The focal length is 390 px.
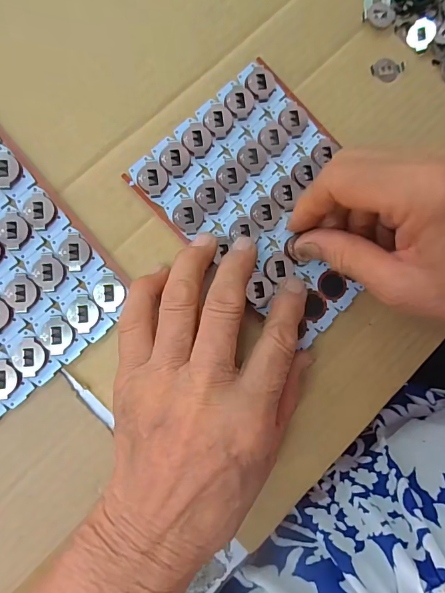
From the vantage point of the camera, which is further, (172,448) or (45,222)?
(45,222)

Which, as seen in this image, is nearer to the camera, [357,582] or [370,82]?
[357,582]

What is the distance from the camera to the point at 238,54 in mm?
246

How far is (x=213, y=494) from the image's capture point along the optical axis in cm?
17.4

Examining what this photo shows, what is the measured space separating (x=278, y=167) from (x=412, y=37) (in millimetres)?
132

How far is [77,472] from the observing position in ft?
0.72

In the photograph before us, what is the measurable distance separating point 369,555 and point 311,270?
159mm

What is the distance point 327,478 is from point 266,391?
0.406 feet

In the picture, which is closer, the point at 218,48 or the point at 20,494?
the point at 20,494

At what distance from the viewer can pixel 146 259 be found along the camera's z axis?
0.749 feet

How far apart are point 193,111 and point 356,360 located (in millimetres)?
183

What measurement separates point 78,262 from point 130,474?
11.5 centimetres

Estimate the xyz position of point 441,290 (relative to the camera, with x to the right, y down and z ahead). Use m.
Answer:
(0.100, -0.003, 0.179)

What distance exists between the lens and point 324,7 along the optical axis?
0.26m

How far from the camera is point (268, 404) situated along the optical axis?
17.6cm

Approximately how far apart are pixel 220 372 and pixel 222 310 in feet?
0.09

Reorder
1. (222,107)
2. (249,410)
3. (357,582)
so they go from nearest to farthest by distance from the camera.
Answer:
(249,410)
(357,582)
(222,107)

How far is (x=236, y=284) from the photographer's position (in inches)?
7.64

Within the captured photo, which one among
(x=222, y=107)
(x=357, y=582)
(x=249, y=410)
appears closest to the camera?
(x=249, y=410)

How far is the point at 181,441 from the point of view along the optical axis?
172mm

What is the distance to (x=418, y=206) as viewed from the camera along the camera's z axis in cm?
16.6

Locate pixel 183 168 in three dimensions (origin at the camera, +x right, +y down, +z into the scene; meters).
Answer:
(-0.023, -0.076, 0.232)

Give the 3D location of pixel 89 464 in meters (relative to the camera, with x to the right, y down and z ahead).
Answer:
(-0.075, 0.094, 0.219)
